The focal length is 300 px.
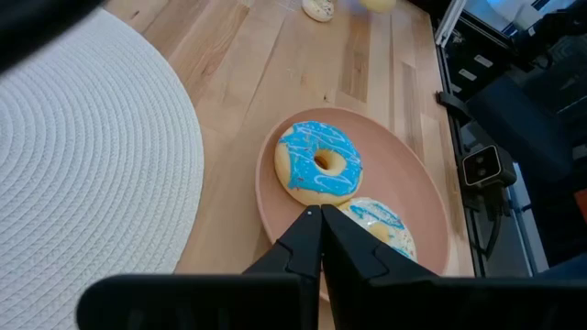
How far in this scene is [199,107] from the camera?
0.886 feet

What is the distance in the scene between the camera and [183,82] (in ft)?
0.908

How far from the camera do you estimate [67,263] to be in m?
0.174

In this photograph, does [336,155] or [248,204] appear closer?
[248,204]

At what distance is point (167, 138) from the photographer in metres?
0.240

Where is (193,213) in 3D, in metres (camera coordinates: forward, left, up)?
(0.219, 0.075, -0.033)

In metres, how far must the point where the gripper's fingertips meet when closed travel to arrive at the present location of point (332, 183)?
0.136

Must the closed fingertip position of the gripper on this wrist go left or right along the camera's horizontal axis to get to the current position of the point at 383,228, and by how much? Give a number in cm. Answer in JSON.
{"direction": "right", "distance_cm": 6.2}

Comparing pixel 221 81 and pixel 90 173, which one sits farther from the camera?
pixel 221 81

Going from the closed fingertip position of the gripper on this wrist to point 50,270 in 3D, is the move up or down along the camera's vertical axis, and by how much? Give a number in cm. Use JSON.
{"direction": "down", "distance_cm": 4.0}

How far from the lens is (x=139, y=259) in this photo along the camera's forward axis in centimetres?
19.0

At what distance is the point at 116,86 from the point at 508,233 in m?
0.428

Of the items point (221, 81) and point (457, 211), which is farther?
point (457, 211)

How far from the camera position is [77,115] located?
22.0cm

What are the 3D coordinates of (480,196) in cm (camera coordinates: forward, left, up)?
(35.4, -22.1, -3.4)

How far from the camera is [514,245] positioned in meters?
0.338

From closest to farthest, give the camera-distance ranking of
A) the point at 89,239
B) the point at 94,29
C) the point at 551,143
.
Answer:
the point at 89,239 < the point at 94,29 < the point at 551,143

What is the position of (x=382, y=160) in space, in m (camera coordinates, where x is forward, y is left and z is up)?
(0.323, -0.095, 0.008)

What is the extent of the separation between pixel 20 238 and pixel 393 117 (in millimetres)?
373

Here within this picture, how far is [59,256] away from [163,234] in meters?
0.058

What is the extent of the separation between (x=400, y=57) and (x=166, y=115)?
38.1 cm

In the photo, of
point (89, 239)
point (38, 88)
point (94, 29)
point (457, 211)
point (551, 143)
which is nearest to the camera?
point (89, 239)

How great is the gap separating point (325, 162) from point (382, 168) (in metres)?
0.088

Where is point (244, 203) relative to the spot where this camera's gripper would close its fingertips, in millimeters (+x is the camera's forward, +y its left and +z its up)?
(133, 52, -9)

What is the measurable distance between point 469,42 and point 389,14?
24.7 centimetres

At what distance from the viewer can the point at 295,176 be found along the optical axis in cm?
23.7

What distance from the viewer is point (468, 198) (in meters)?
0.358
